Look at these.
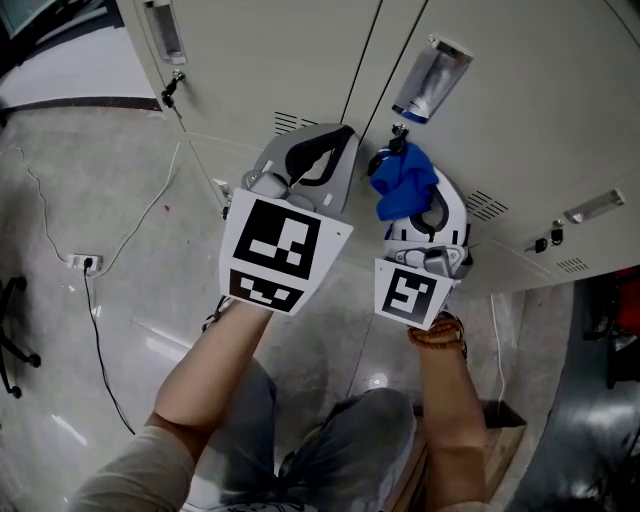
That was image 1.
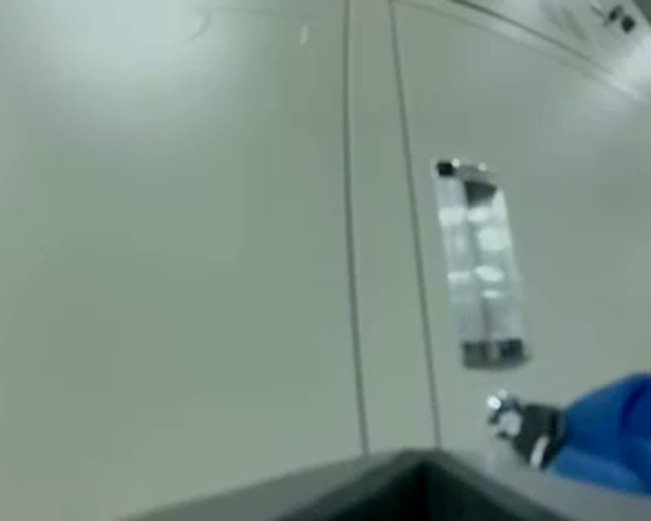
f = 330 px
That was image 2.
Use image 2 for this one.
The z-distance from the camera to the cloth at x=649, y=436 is 8 cm.
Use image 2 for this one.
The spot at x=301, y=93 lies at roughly 17 cm from the camera.
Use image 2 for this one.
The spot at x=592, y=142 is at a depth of 20 cm.
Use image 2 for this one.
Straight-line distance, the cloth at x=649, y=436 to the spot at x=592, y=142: 22 cm.
